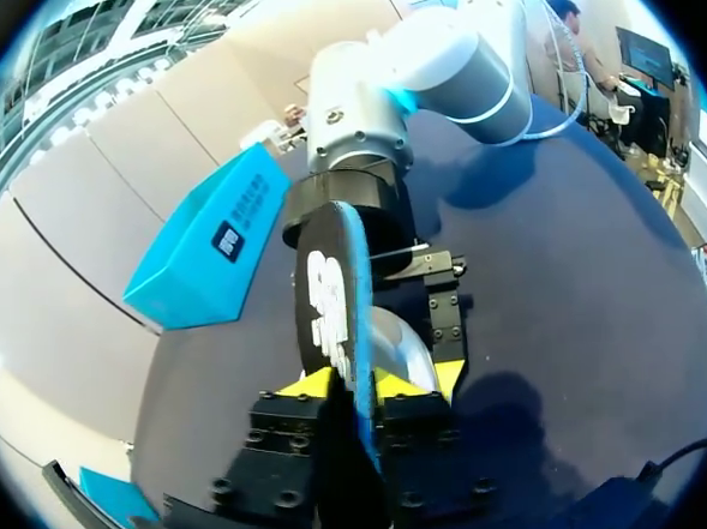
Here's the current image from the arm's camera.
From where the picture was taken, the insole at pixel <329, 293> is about 10.8 cm away.
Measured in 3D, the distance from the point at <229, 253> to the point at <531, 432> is 43.5 cm.
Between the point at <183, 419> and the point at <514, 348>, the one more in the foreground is the point at <514, 348>.
